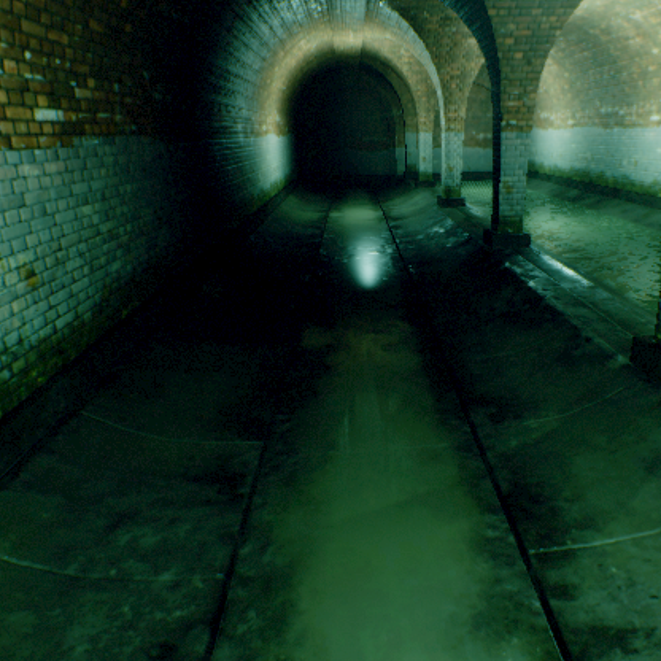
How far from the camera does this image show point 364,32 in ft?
43.4

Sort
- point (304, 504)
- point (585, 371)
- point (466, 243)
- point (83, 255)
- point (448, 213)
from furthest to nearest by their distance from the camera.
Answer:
1. point (448, 213)
2. point (466, 243)
3. point (83, 255)
4. point (585, 371)
5. point (304, 504)

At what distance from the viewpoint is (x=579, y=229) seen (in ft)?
38.2

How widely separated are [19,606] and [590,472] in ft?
10.6

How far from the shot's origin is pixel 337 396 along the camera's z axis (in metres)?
4.85

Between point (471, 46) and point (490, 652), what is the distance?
11868 millimetres

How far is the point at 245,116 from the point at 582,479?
10.1 metres

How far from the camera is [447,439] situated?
403 centimetres

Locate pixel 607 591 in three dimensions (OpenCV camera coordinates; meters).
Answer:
(1.40, 1.31, 2.44)

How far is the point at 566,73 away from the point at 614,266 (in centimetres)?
982

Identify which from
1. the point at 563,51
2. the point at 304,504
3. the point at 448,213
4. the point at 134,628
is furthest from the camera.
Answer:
the point at 563,51

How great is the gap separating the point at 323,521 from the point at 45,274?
266cm

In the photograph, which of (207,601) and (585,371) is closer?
(207,601)

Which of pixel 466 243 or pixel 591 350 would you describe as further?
pixel 466 243

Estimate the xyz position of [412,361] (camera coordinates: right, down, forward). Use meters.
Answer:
(0.91, 0.33, 5.44)

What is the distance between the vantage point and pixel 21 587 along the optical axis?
2730mm

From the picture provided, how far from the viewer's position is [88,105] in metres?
4.54

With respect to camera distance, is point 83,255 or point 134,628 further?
point 83,255

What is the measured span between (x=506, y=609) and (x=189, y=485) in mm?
2119

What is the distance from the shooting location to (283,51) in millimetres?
12420

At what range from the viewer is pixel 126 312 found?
205 inches

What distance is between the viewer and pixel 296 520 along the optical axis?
3365 mm

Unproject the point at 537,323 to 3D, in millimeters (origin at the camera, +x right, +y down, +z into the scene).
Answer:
(2263, -81, 5263)
